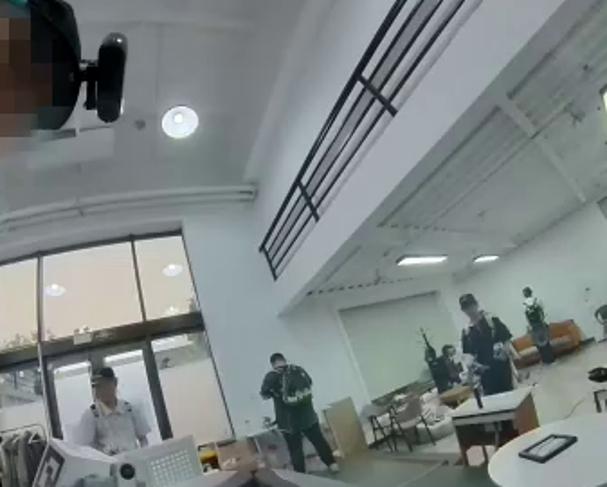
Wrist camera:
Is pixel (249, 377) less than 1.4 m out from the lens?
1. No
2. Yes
1. No
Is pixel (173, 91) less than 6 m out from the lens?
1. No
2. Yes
2. Yes
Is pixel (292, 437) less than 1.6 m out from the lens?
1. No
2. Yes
1. No
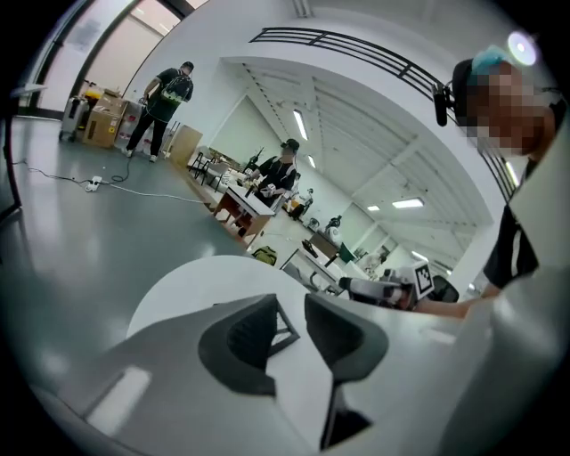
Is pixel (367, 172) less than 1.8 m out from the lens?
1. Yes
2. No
2. No
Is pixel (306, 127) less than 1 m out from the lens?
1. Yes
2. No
2. No
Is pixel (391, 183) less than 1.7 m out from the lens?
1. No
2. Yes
1. No
